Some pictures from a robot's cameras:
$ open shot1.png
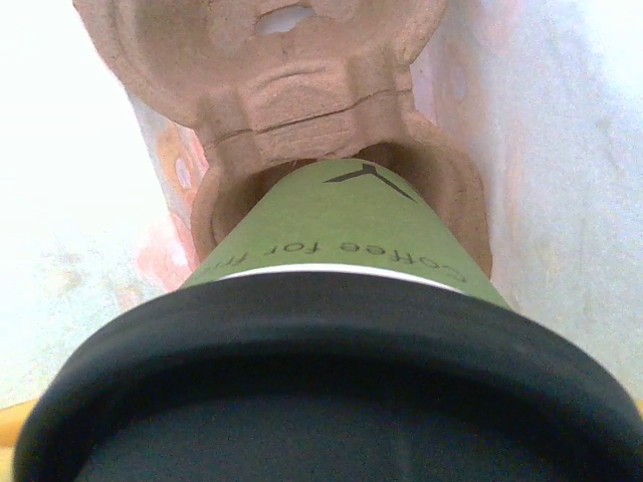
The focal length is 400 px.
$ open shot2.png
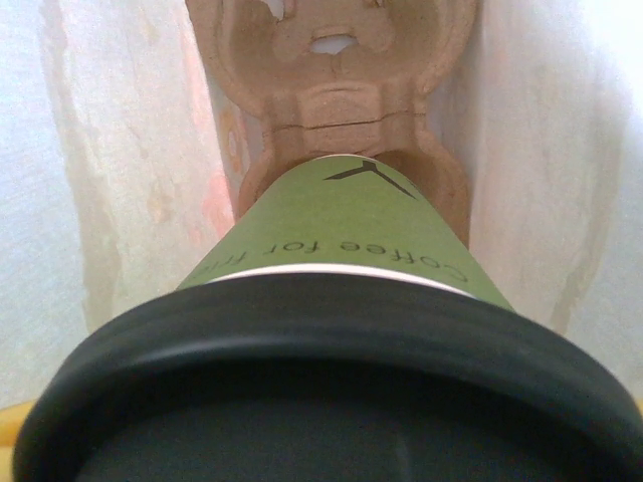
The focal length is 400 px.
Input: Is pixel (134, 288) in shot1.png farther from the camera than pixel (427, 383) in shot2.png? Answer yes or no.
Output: yes
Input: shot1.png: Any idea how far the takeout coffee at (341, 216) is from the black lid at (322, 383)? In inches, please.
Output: 1.6 inches
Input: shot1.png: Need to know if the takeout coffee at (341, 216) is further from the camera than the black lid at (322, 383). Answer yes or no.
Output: yes
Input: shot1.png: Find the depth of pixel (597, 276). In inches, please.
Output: 8.9 inches
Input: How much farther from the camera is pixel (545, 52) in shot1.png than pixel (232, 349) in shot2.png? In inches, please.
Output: 5.0 inches
